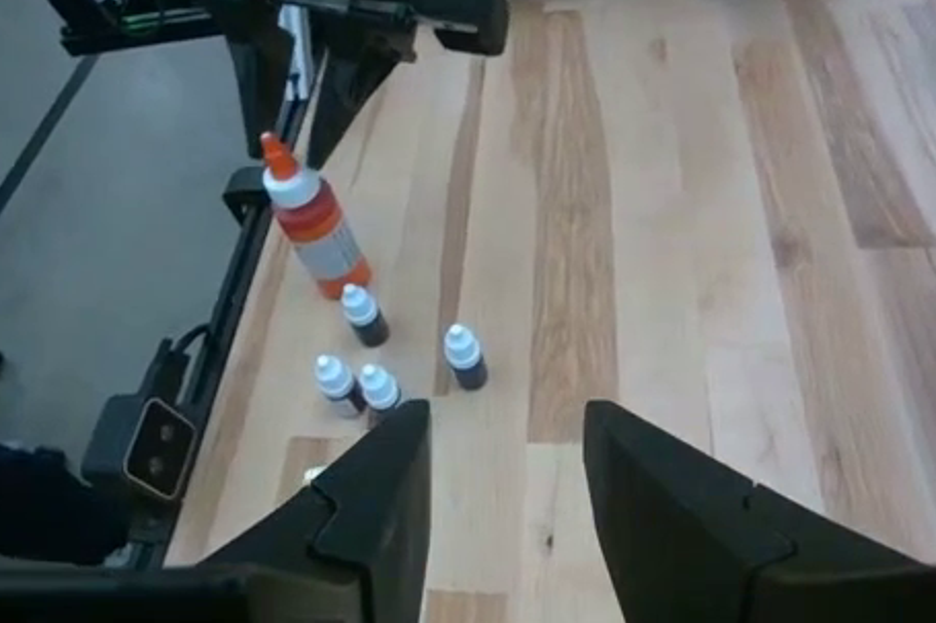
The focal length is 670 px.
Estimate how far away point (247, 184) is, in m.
0.486
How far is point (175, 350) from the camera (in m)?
0.381
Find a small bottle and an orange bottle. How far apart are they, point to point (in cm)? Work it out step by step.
Small bottle: at (363, 309), depth ≈ 36.7 cm
Orange bottle: at (307, 210), depth ≈ 35.4 cm
Difference across the image ≈ 5.9 cm
Depth difference = 36.7 − 35.4 = 1.3 cm
Distance = √(difference across the image² + depth difference²) = √(5.9² + 1.3²) = 6.0 cm
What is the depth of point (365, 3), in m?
0.306
